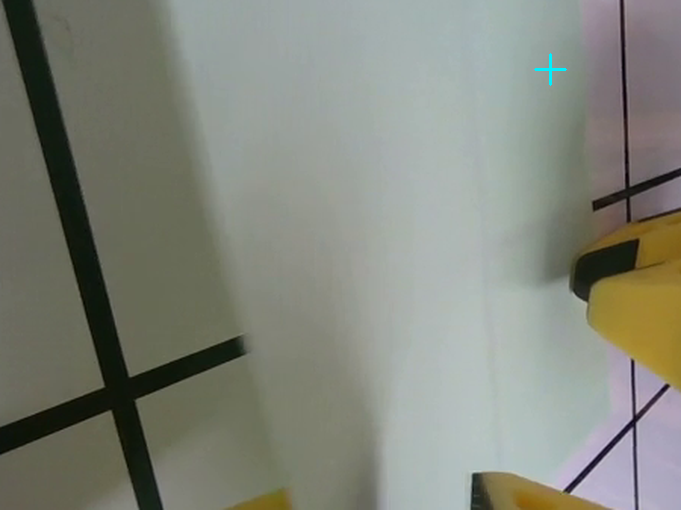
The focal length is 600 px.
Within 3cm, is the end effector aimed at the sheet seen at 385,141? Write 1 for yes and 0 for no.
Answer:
0
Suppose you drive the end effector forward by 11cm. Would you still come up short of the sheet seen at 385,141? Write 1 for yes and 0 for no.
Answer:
0
